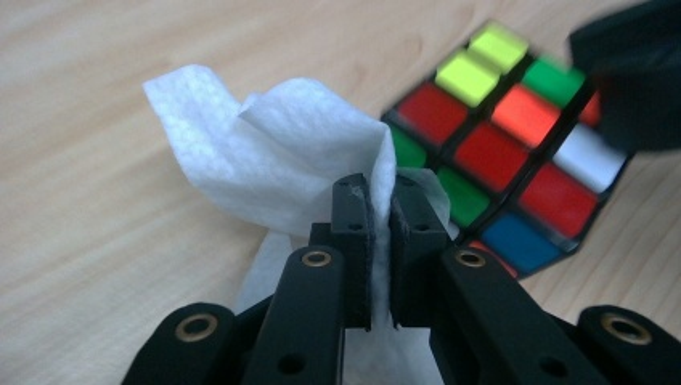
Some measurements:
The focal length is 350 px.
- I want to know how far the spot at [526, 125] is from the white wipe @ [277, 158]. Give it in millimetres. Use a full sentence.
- From the spot at [526, 125] to the white wipe @ [277, 158] it is 65 millimetres.
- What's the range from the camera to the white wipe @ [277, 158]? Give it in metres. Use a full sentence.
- The camera sees the white wipe @ [277, 158] at a depth of 0.087 metres.
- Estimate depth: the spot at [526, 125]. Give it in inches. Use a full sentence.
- The camera sees the spot at [526, 125] at a depth of 3.5 inches.
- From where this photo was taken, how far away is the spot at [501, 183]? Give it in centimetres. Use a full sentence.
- The depth of the spot at [501, 183] is 8.1 centimetres.
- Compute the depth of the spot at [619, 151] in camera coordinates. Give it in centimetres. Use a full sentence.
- The z-distance from the camera to the spot at [619, 151] is 8.7 centimetres.
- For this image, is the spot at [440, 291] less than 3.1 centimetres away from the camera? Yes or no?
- No
